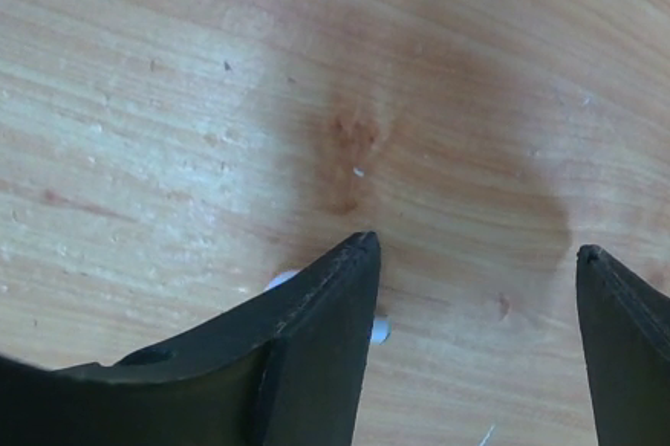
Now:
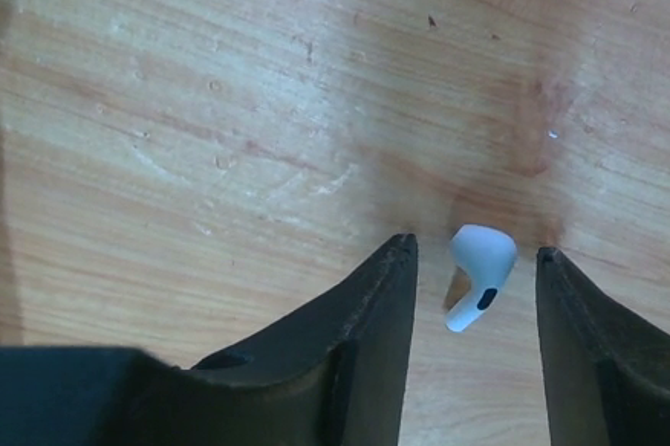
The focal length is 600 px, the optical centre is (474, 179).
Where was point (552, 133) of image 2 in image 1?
[358, 171]
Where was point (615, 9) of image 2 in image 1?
[402, 51]
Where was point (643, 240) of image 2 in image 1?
[462, 274]
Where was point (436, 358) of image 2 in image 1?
hidden
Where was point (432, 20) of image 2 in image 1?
[227, 65]
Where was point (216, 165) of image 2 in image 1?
[12, 218]
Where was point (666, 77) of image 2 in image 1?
[459, 112]
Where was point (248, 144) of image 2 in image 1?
[47, 194]
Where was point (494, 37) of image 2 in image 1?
[290, 80]
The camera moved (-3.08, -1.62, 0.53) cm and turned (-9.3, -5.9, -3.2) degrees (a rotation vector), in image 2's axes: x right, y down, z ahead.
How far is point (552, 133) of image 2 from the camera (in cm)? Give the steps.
Same point in image 1: (358, 171)
Lens distortion: small
Corrected for the turn = (358, 171) rotated by (9.3, 5.9, 3.2) degrees = (423, 69)
Parallax in x = 423 - 552 = -129 px
Pixels from centre = 423 - 474 = -51 px
Depth = (focal length * move right - pixels from centre * move ahead) / parallax = (600 * (-3.08) - (-51) * 0.53) / (-129) = (-1848 - (-27.03)) / (-129) = -1820.97 / (-129) = 14.1 cm
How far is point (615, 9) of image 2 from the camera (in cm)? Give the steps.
Same point in image 1: (402, 51)
Lens distortion: small
Corrected for the turn = (402, 51) rotated by (9.3, 5.9, 3.2) degrees = (473, -57)
Parallax in x = 473 - 615 = -142 px
Pixels from centre = 473 - 474 = -1 px
Depth = (focal length * move right - pixels from centre * move ahead) / parallax = (600 * (-3.08) - (-1) * 0.53) / (-142) = (-1848 - (-0.53)) / (-142) = -1847.47 / (-142) = 13.0 cm
